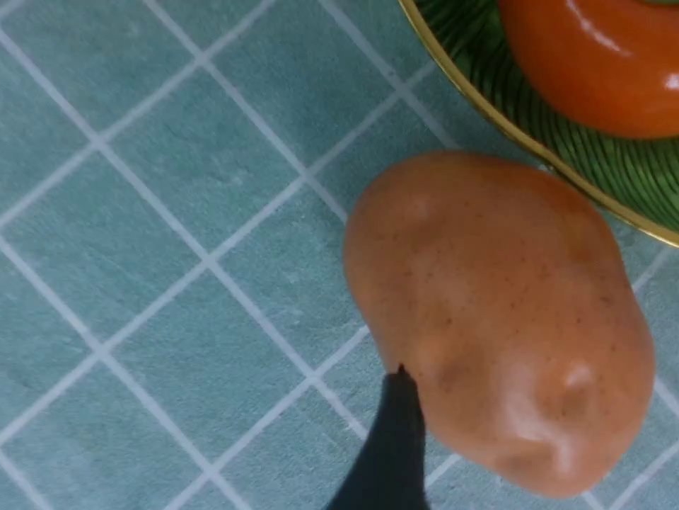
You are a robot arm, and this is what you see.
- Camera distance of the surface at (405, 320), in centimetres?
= 15.5
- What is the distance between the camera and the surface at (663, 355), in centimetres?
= 21.0
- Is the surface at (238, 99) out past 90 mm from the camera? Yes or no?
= yes
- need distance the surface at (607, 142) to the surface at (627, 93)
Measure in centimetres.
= 3.9
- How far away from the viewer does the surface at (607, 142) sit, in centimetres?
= 20.4
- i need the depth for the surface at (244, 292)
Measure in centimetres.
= 19.6
